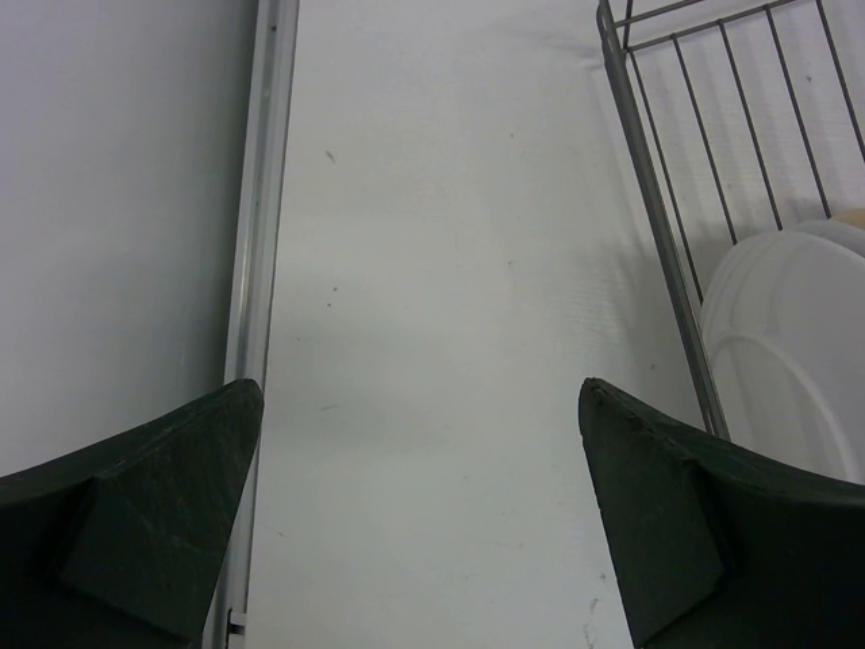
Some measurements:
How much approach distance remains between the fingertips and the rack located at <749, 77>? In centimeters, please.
about 27.9 cm
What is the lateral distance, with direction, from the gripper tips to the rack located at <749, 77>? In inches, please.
right: 8.7 in
